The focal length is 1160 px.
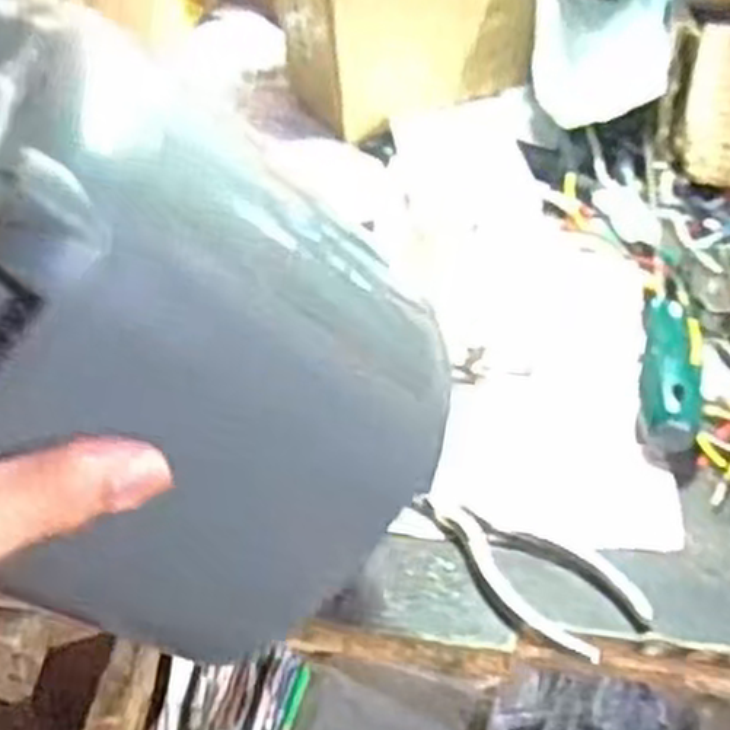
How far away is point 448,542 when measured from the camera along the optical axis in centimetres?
48.1

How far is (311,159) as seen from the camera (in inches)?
27.90

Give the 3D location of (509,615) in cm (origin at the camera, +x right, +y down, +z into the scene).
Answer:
(5.7, 9.9, 45.1)

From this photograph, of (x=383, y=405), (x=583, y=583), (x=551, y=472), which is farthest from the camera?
(x=551, y=472)

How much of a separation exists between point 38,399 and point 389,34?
18.30 inches

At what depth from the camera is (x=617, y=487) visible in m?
0.51

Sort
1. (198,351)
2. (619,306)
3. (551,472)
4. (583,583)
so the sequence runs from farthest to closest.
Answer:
(619,306) → (551,472) → (583,583) → (198,351)

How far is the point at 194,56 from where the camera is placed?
0.84 meters

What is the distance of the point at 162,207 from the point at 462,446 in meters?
0.26

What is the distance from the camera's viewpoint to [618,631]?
44.4 centimetres

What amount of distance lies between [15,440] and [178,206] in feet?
0.25

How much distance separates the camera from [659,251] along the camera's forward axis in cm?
62.5

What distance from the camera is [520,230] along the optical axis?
635 millimetres

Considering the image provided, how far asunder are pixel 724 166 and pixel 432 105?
0.20 m

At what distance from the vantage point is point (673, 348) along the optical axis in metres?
0.55

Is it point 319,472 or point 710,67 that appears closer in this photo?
point 319,472

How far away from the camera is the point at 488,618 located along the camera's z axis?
448 mm

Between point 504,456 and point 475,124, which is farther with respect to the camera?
point 475,124

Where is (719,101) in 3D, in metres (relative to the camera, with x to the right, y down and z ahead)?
(0.200, -0.148, 0.659)

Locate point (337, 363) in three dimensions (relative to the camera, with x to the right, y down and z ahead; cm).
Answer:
(-0.8, 0.0, 35.9)

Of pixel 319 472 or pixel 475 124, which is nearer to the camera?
pixel 319 472

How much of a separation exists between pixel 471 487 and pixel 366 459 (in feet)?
0.45

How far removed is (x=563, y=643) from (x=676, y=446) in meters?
0.12
